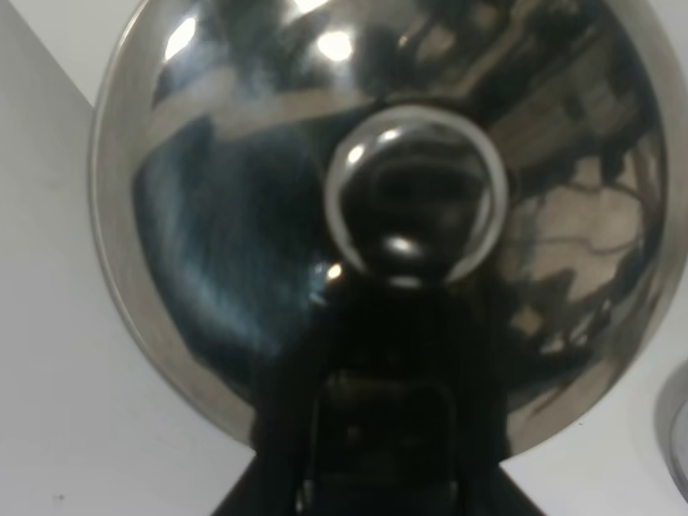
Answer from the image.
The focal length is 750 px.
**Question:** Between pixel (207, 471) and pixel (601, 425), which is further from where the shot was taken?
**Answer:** pixel (207, 471)

